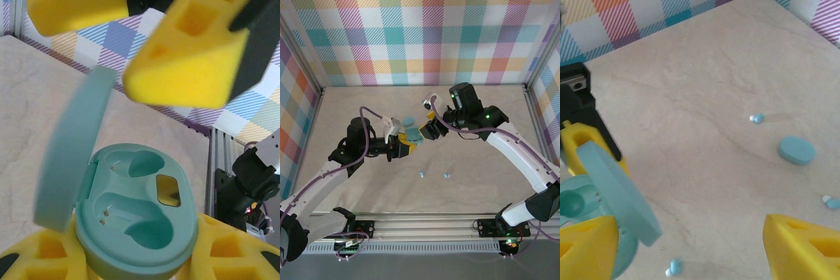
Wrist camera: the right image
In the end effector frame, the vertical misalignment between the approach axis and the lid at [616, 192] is 0.3 inches up.
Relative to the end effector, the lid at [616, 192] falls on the left.
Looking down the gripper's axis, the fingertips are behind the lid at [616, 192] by 0.5 inches.
